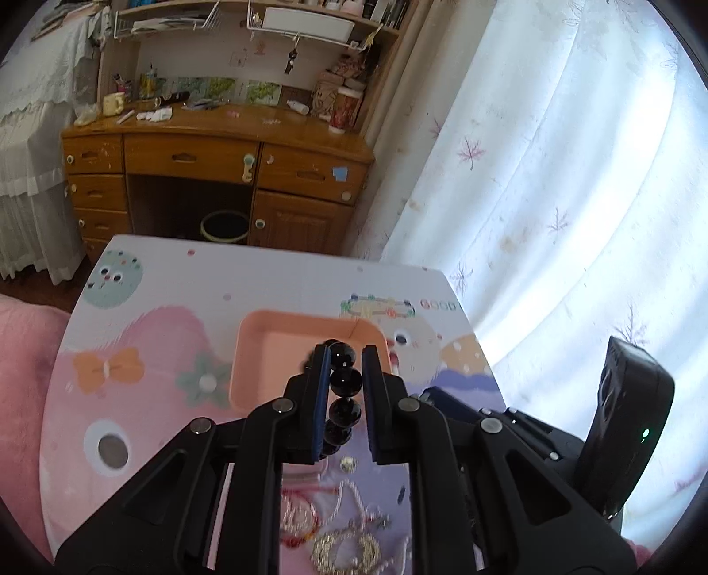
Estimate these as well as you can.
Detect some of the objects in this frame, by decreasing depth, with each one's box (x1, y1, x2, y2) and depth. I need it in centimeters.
- trash bin: [200, 210, 249, 244]; 114.9 cm
- red paper cup: [329, 87, 363, 134]; 82.2 cm
- wooden desk: [62, 105, 374, 261]; 82.0 cm
- pink plastic tray: [229, 310, 391, 413]; 33.0 cm

